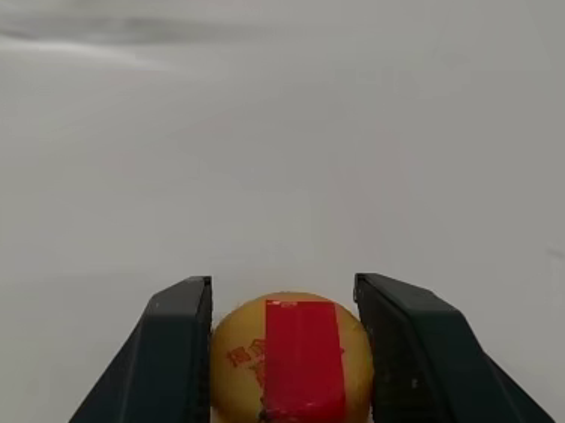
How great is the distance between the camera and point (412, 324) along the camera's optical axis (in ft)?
0.27

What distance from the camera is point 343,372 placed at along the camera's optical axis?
0.08 m

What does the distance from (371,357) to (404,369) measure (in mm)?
11

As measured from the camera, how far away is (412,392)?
0.07m

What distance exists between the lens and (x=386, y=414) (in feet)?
0.27

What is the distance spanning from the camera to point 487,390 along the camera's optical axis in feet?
0.23

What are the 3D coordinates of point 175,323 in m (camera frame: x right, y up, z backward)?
(-0.014, -0.015, -0.076)

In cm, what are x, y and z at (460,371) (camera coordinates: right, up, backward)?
(2.1, -1.9, -7.2)

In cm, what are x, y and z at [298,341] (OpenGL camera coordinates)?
(0.2, -1.9, -8.5)

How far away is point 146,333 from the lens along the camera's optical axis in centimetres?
7.3

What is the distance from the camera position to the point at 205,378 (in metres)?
0.07

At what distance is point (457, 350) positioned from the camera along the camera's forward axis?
0.08m

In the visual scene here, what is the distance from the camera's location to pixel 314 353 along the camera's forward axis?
3.28 inches

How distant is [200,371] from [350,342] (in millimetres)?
26
